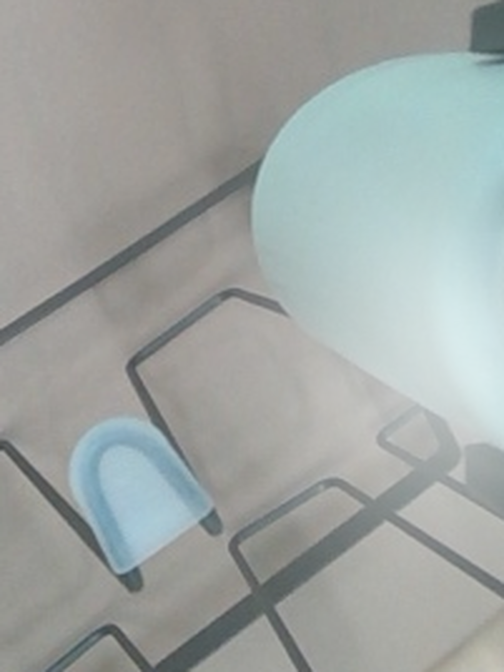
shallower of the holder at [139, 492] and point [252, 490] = holder at [139, 492]
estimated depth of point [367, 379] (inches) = 14.2
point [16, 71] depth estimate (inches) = 11.8
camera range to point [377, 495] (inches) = 14.6
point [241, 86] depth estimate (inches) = 12.9
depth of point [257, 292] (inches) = 13.4
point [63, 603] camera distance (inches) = 13.2
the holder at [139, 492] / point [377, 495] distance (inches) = 8.1
